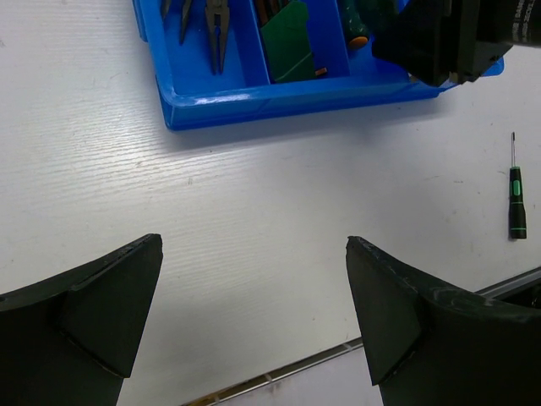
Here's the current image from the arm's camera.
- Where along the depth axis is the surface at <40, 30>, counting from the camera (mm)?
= 282
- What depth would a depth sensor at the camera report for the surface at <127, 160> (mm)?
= 300
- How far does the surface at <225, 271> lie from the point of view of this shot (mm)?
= 324
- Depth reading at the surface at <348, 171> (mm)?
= 371
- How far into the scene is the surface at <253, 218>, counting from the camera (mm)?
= 335
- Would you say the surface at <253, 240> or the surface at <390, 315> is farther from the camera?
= surface at <253, 240>
